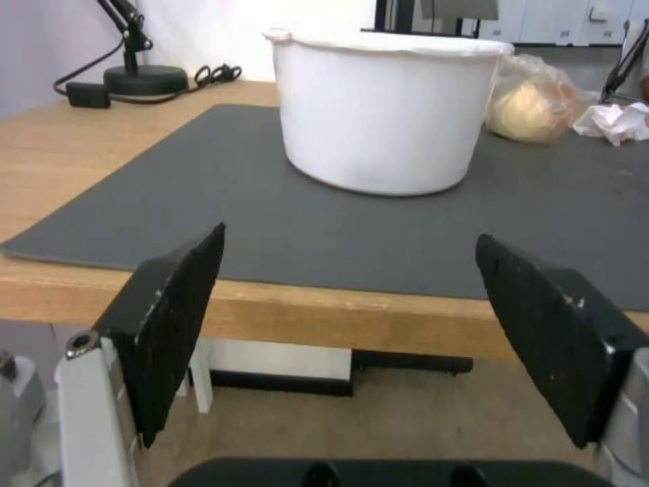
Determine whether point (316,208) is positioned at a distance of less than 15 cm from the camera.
No
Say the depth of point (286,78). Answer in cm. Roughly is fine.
27 cm
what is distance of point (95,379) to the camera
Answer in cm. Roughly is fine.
7 cm
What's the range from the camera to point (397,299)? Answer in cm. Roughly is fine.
18 cm
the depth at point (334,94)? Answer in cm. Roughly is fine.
24 cm
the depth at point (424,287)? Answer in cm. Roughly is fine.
19 cm
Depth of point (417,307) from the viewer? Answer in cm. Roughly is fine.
18 cm
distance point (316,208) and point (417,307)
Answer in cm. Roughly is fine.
10 cm
